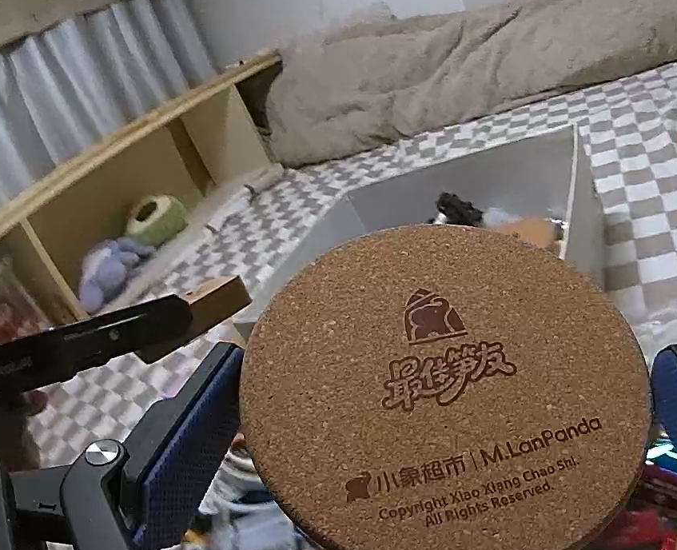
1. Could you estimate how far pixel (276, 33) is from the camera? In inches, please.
Roughly 57 in.
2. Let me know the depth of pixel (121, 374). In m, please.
About 0.71 m.
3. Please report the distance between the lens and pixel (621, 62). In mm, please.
It's 773 mm away.
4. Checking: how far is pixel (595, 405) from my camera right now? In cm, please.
Somewhere near 9 cm.
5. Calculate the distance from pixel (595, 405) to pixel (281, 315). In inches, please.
Around 3 in.
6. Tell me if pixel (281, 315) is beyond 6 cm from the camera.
yes
